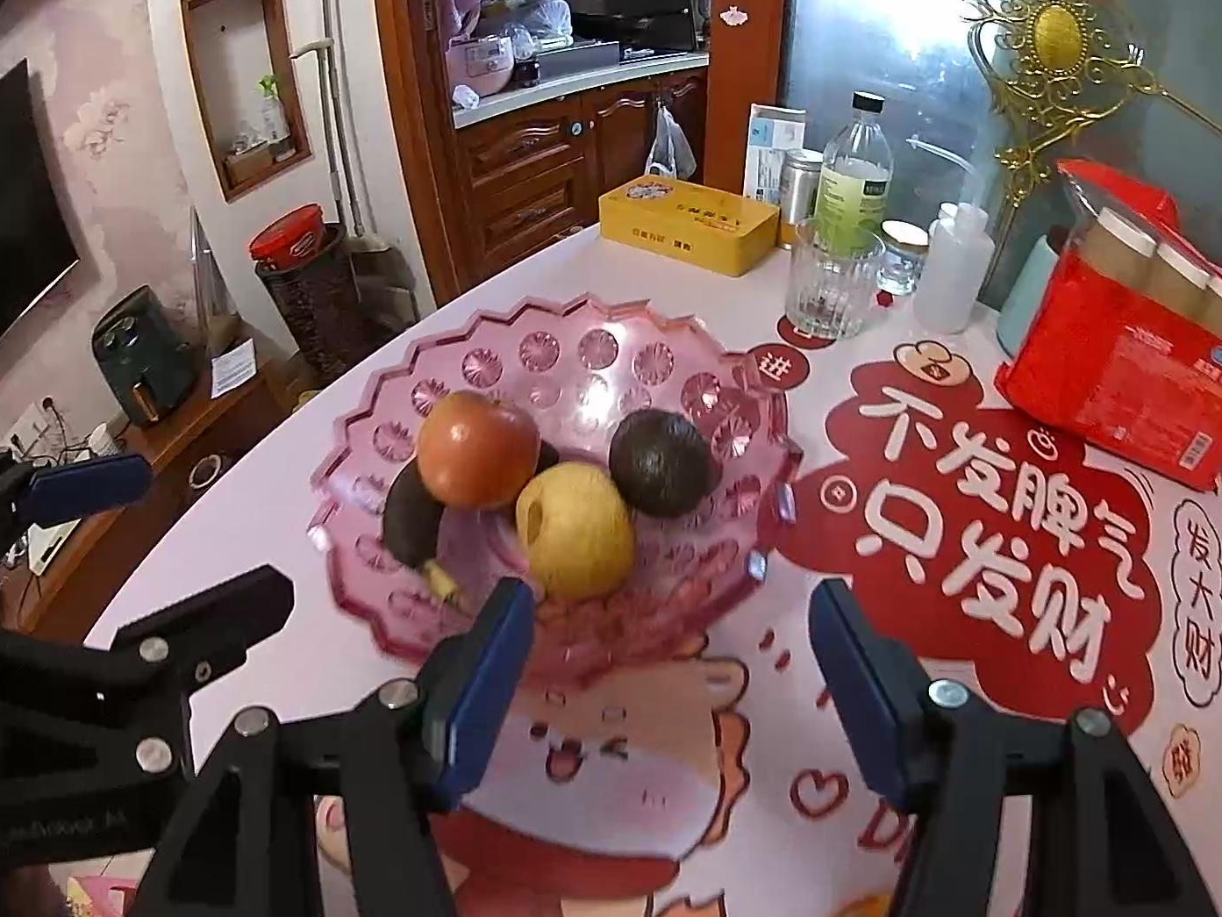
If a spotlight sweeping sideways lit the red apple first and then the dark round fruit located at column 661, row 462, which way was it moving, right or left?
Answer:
Right.
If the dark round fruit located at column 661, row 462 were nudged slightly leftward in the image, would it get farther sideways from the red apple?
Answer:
No.
